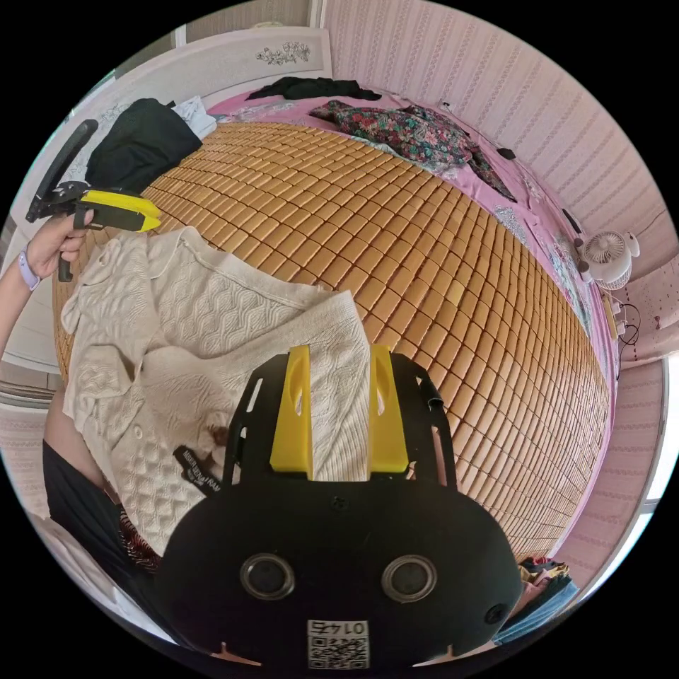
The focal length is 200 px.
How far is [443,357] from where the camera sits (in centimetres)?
22.4

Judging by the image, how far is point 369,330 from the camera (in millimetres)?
224

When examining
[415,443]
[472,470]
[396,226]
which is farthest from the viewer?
[396,226]

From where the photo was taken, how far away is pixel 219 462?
167 mm

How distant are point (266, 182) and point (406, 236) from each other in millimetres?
259

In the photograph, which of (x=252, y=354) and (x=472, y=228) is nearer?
(x=252, y=354)

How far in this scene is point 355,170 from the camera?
0.291 metres

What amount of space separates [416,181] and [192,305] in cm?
44.1

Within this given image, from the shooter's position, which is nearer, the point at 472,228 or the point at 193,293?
the point at 193,293

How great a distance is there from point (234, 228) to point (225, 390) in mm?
227

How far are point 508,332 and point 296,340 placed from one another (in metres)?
0.314

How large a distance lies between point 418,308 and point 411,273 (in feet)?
0.165

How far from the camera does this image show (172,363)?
0.183 m

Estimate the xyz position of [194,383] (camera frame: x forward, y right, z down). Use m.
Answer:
(0.184, -0.163, 0.043)

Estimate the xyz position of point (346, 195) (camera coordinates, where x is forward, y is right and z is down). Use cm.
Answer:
(26.7, 0.9, -24.1)

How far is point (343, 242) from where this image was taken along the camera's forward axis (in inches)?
9.64

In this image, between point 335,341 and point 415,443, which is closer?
point 415,443

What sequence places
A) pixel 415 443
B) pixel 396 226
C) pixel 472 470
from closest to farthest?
pixel 415 443 → pixel 472 470 → pixel 396 226

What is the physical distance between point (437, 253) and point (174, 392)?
39.3 centimetres

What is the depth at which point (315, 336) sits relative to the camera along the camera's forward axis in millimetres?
214

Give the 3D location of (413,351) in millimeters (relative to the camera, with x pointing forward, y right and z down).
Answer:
(223, 84, 7)

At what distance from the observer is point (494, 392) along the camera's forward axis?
220 mm

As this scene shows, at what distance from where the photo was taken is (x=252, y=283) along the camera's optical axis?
8.65 inches
